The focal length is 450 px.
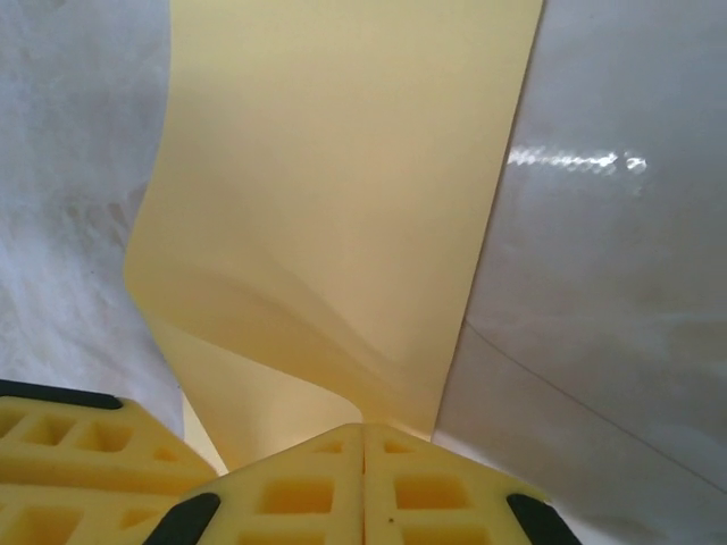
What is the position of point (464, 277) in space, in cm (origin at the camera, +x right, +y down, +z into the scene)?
(1.9, 0.0, 8.6)

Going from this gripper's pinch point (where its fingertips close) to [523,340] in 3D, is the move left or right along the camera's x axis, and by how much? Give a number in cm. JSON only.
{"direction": "right", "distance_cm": 2.9}

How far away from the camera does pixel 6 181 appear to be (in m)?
0.209

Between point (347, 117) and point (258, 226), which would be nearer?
point (347, 117)

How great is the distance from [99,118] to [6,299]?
175mm

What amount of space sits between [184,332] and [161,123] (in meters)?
0.067

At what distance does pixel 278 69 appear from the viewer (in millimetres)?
99

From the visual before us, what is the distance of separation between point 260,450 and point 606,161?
0.407 ft

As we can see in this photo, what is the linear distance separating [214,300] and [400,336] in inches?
2.57

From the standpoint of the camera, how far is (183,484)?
99 mm

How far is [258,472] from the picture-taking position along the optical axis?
0.070 m

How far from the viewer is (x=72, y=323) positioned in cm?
20.7

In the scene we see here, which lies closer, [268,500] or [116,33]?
[268,500]

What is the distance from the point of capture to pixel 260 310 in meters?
0.124

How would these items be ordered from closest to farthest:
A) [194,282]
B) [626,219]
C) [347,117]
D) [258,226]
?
[626,219] → [347,117] → [258,226] → [194,282]

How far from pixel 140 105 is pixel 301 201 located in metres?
0.068

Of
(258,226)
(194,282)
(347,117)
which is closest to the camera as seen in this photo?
(347,117)

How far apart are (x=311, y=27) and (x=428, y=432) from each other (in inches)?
3.56

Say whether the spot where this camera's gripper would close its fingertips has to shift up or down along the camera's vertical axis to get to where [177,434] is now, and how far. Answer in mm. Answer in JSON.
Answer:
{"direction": "down", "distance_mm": 26}

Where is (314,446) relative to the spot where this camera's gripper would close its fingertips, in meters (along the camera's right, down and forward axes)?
(-0.009, -0.005, -0.014)

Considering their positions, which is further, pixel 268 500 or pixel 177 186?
pixel 177 186

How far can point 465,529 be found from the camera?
2.26 inches

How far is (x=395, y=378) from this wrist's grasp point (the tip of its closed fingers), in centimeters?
1.6

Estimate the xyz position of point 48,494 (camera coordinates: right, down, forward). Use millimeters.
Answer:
(-61, 42, 85)

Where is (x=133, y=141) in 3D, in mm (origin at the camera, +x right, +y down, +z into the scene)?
(-72, -43, 139)

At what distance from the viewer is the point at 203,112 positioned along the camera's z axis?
11.6cm

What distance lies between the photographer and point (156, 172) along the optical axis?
13.6 centimetres
